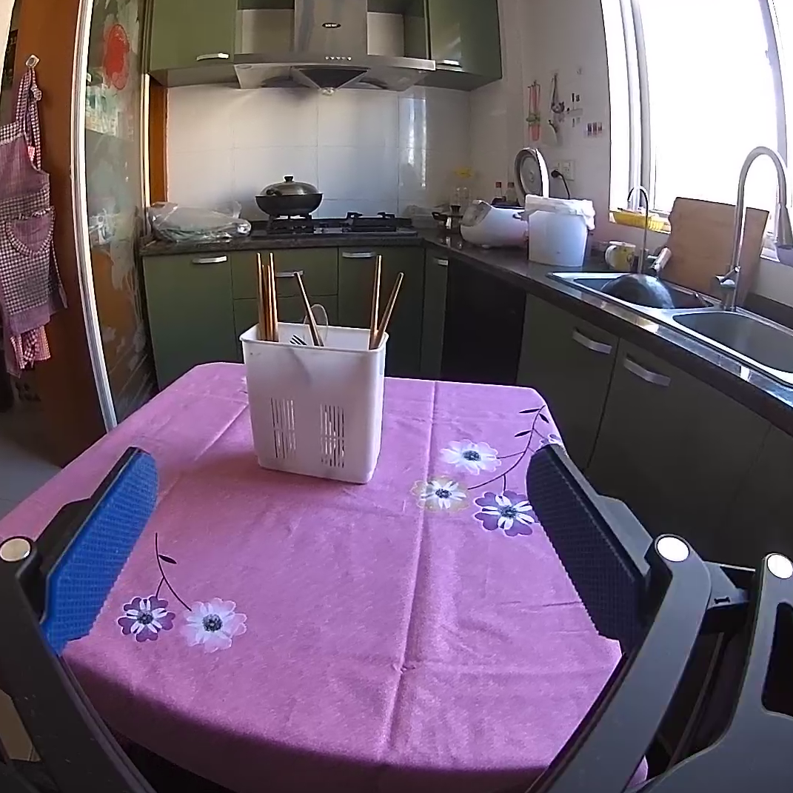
The span of the white slotted utensil holder at 315,407 from edge to edge is 140 millimetres.
The distance of the white slotted utensil holder at 315,407 from the apron at 26,241 is about 1286 millimetres.
From the camera's viewpoint, the closer of the pink flowered tablecloth at 340,581 and the apron at 26,241 is the pink flowered tablecloth.
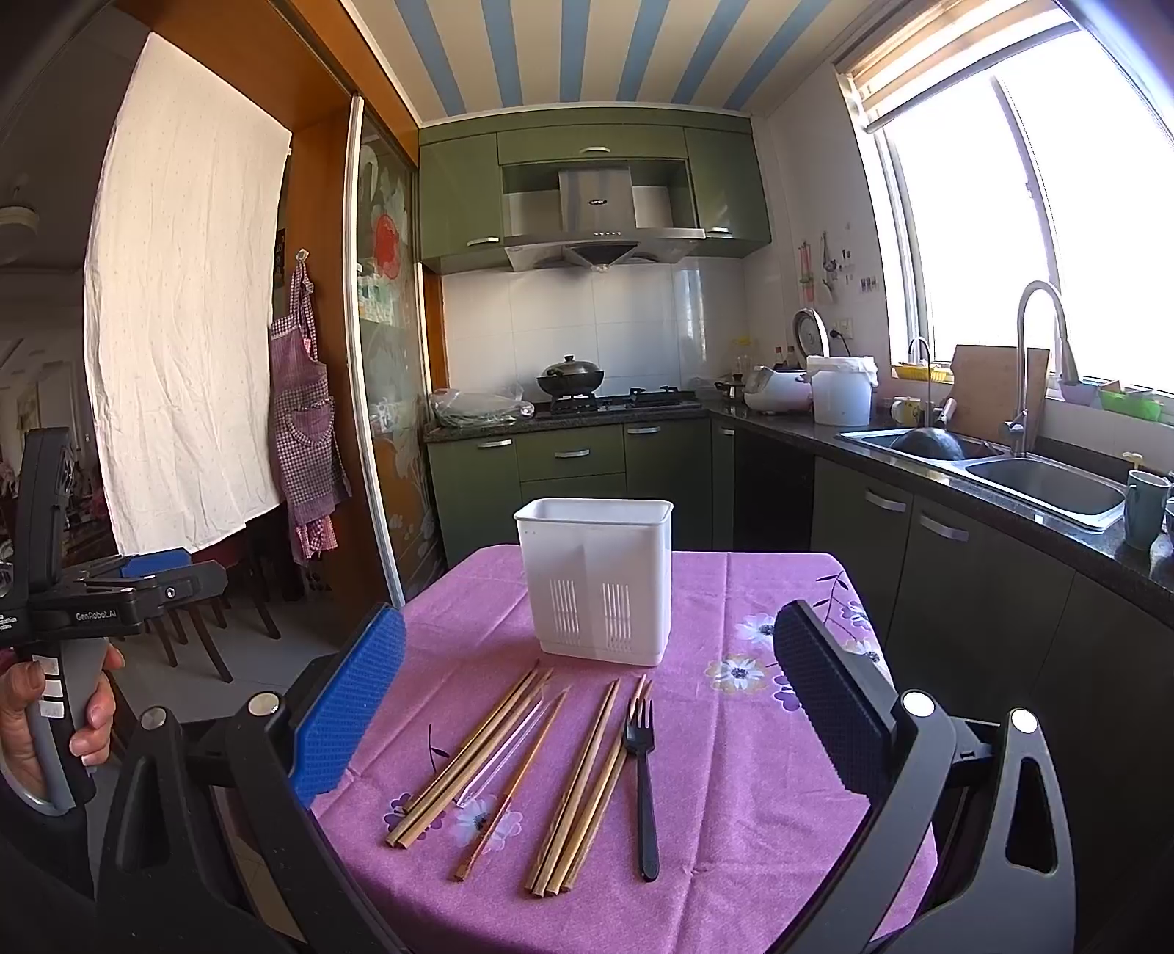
The span of the white holder at 596,579 from edge to edge is 142 millimetres.
The distance of the black fork at 642,778 from the table at 734,587 is about 330 millimetres.
From the camera's viewpoint, the closer of the table at 734,587 and the white holder at 596,579 is the white holder.
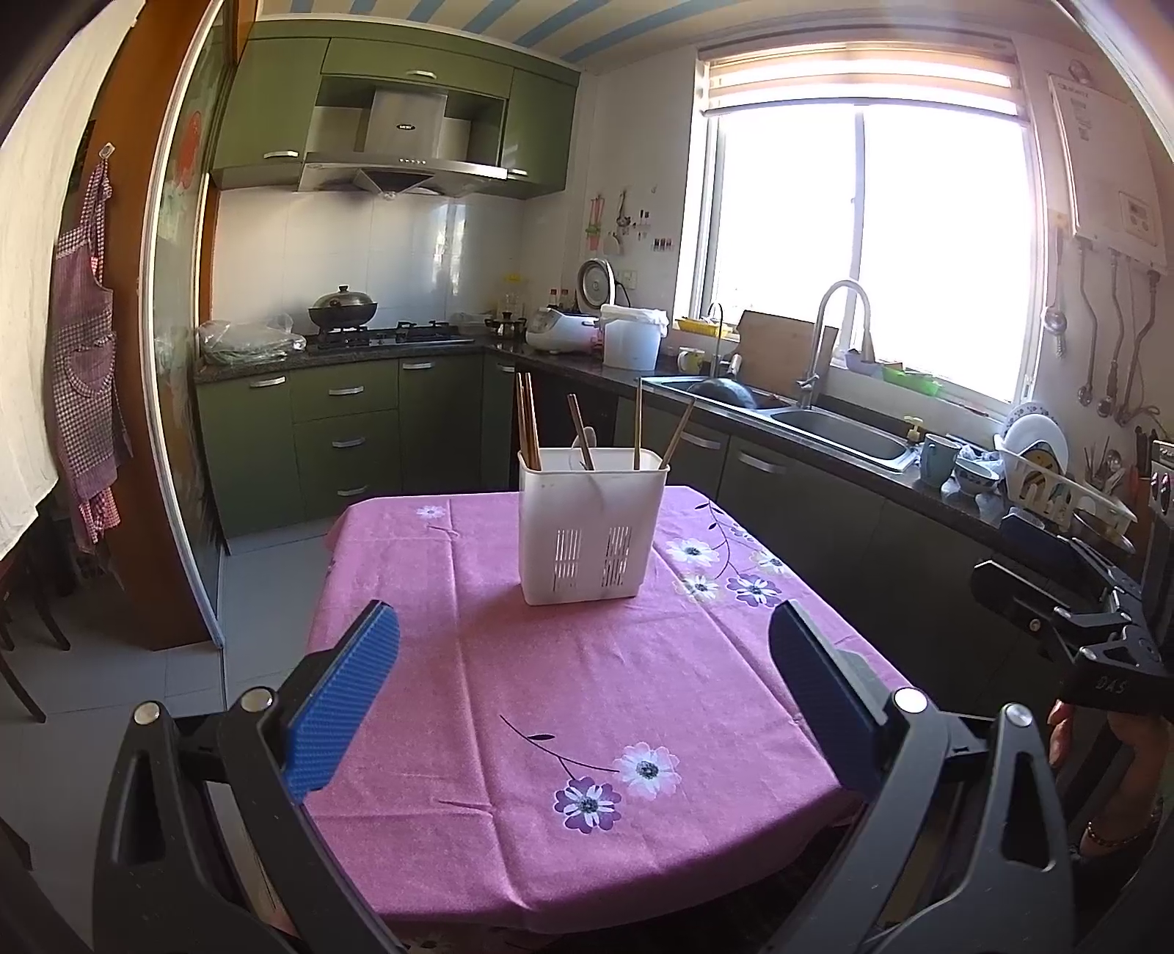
The distance of the pink flowered tablecloth at 587,705 from the white slotted utensil holder at 591,525 is about 174 millimetres.
From the camera's viewpoint, the closer of the pink flowered tablecloth at 587,705 and the white slotted utensil holder at 591,525 is the pink flowered tablecloth.
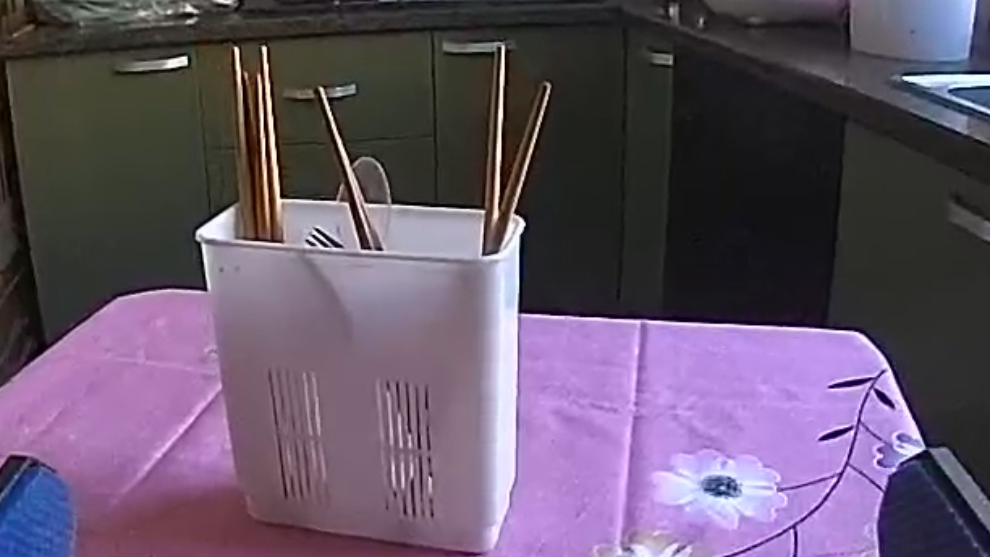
The distance of the spoon at 371,190 from the white caddy at 368,382 is about 93 millimetres.
